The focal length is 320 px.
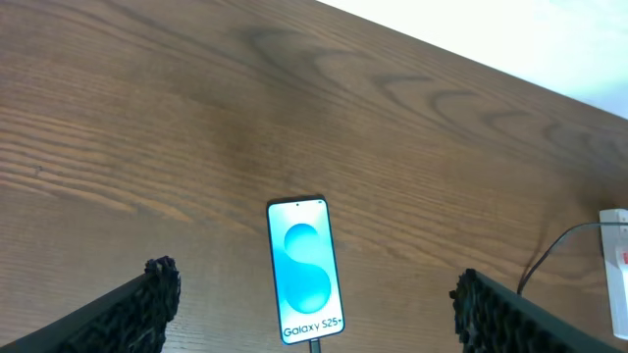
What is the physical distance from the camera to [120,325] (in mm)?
76

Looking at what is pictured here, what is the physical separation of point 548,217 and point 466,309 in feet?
1.747

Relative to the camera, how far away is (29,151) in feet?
1.055

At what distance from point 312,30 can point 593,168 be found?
0.557 meters

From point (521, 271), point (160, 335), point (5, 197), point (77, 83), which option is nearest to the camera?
point (160, 335)

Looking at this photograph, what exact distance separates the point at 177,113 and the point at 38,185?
15.3cm

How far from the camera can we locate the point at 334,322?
1.196ft

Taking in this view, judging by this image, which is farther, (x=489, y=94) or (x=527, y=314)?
(x=489, y=94)

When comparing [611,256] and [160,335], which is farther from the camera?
[611,256]

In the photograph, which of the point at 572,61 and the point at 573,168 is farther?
the point at 573,168

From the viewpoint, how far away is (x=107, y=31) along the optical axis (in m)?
0.371

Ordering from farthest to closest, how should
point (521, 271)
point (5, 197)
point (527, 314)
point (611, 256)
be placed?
point (611, 256), point (521, 271), point (5, 197), point (527, 314)

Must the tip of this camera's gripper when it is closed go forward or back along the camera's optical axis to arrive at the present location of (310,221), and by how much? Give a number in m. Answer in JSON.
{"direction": "forward", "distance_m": 0.288}

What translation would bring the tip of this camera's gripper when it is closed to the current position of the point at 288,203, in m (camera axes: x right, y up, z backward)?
(-0.032, 0.002, -0.286)

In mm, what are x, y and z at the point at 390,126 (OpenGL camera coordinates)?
(106, 73, -460)

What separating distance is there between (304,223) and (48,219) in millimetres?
261

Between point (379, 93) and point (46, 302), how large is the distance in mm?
455

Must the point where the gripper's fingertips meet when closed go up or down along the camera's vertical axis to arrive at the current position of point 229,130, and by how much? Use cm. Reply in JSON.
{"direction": "up", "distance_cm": 9.0}

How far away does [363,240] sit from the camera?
40.8 centimetres

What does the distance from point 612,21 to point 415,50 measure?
0.263 metres

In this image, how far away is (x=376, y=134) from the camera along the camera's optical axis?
0.449m

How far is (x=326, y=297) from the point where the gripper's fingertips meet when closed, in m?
0.292

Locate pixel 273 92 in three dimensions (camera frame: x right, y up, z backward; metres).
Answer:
(-0.057, 0.110, -0.416)

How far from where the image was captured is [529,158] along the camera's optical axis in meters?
0.531

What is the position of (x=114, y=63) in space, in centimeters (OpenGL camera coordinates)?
(-23.4, 13.2, -36.5)

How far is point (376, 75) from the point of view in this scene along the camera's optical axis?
1.552 feet

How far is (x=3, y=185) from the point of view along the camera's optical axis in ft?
1.013
